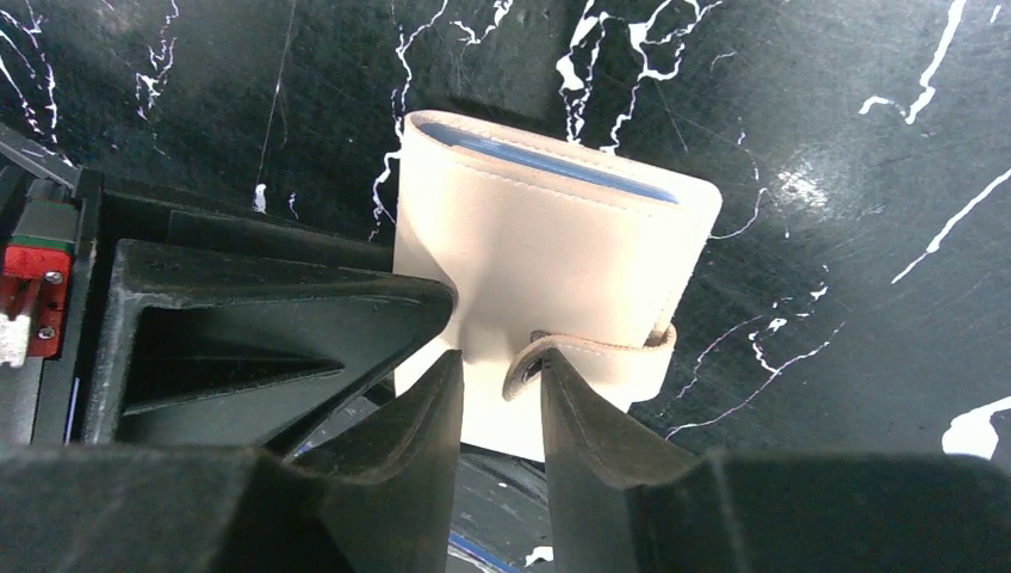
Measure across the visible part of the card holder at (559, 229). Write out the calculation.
Actual size ≈ 8.3 cm
Opposite edges: (393, 259), (675, 336)
Apparent size = √((675 − 393)² + (336 − 259)²) = 292 px
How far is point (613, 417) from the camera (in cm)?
9.3
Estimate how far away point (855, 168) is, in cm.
11.1
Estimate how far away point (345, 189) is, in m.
0.157
